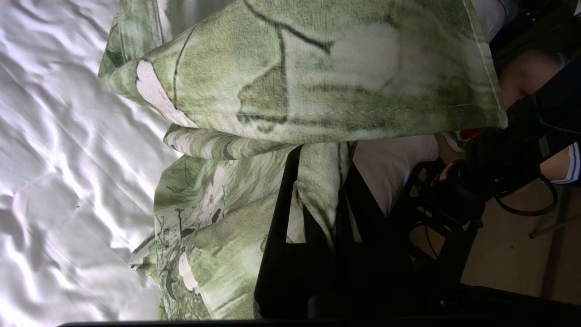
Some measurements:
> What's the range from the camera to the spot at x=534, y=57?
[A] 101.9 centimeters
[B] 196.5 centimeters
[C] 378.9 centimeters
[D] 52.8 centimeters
[A] 101.9 centimeters
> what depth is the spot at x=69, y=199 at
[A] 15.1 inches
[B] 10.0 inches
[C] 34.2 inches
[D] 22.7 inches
[A] 15.1 inches
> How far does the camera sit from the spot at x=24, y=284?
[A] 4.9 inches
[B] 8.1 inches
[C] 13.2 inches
[C] 13.2 inches
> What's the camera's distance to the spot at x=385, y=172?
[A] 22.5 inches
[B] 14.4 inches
[A] 22.5 inches
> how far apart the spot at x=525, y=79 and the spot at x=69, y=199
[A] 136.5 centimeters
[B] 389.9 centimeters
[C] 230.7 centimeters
[A] 136.5 centimeters
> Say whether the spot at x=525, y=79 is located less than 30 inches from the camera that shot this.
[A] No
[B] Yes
[A] No
